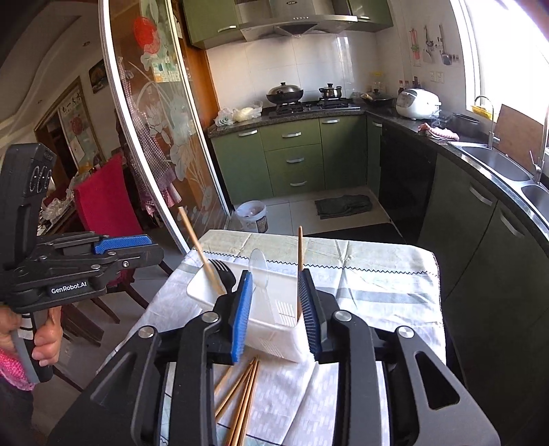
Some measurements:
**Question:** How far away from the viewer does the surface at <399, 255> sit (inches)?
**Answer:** Approximately 15.5 inches.

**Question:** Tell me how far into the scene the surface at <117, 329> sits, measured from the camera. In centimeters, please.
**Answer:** Somewhere near 112.2 centimeters.

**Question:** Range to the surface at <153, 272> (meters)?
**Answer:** About 1.553 meters.

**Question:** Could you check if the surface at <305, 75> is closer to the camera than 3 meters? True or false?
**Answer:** true

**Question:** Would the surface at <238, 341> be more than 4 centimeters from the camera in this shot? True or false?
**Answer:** true

